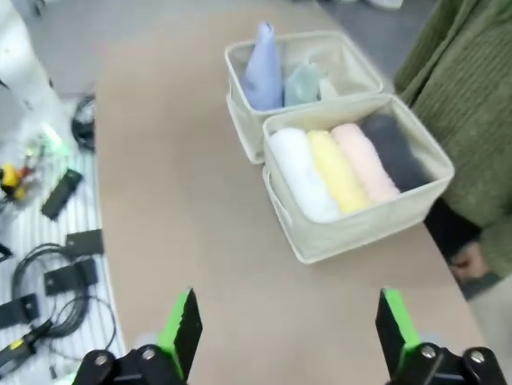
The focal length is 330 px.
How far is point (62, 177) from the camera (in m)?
0.769
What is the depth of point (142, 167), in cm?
64.3
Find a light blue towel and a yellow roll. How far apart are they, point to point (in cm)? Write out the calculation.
Light blue towel: at (261, 83), depth: about 62.1 cm
Yellow roll: at (338, 173), depth: about 54.7 cm
Offset across the image: about 23.3 cm
Depth offset = 62.1 - 54.7 = 7.4 cm
Straight-line distance = sqrt(offset across the image^2 + depth offset^2) = sqrt(23.3^2 + 7.4^2) = 24.4 cm
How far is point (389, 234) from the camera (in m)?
0.595
